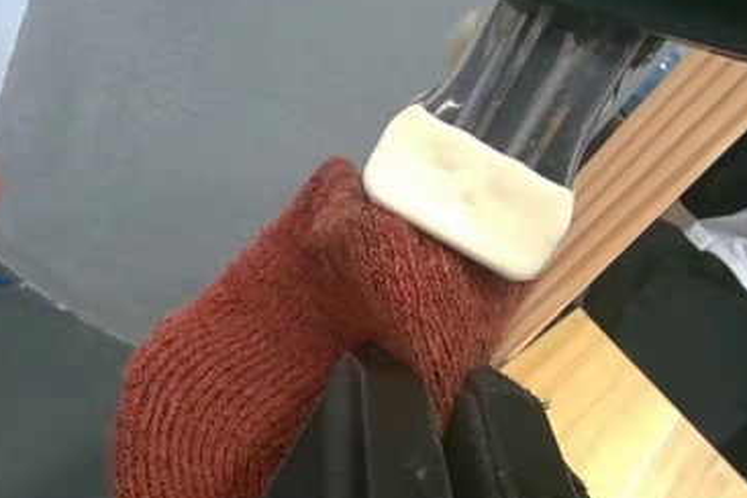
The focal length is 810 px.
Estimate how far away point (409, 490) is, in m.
0.07
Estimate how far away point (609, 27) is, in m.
0.08
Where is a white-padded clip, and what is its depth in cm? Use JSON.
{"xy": [460, 190], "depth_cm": 8.7}
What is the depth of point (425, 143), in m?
0.09
